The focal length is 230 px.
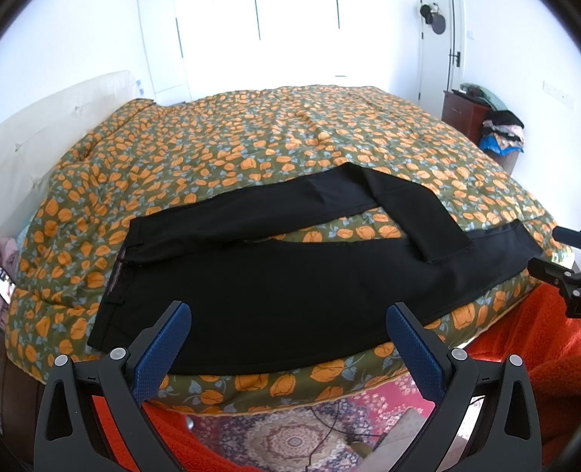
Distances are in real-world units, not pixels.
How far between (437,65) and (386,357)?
302.7 centimetres

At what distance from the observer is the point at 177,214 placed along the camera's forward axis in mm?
480

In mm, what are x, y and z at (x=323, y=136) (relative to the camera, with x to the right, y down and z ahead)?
(109, -330, 727)

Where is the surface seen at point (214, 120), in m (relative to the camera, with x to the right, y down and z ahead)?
(-0.368, -0.561, 0.995)

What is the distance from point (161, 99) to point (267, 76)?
1151 mm

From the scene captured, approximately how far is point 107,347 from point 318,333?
319mm

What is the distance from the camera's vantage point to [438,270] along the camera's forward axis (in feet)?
1.02

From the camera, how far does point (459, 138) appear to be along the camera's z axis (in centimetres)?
81.8

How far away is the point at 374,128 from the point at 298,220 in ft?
2.09

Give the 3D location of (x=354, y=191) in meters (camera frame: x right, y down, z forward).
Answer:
(0.139, -0.096, 0.489)

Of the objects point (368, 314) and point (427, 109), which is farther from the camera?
point (427, 109)

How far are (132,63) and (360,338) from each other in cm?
248.9

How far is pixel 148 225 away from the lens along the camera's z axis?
0.46m

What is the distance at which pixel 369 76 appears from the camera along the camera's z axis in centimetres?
209.2

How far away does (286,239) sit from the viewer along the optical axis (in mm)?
400

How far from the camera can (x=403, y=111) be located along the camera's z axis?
108.0 cm

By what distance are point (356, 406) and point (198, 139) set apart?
3.478ft

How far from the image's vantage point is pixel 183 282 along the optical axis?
0.34 meters

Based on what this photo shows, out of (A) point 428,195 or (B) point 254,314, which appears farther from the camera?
(A) point 428,195

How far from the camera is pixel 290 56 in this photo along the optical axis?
1.86 metres

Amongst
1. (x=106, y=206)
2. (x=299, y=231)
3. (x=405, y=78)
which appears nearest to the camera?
(x=299, y=231)

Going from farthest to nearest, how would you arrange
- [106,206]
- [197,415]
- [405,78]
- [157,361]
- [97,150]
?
[405,78] > [97,150] > [106,206] > [197,415] > [157,361]
